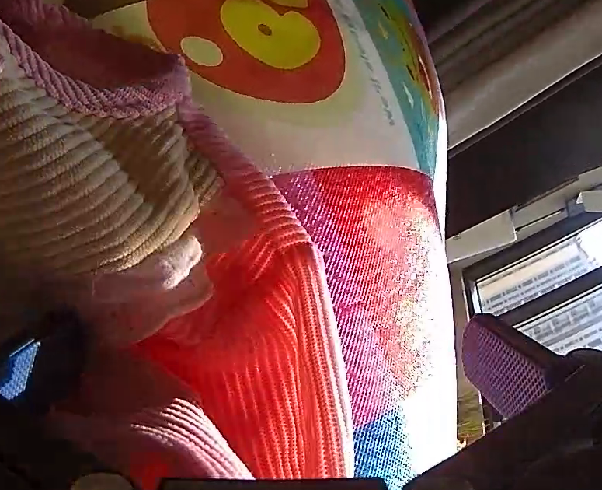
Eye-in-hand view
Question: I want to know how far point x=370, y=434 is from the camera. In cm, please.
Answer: 17.9

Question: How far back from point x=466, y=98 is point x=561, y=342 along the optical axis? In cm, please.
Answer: 190.0

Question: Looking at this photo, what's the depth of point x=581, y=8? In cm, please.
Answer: 69.7

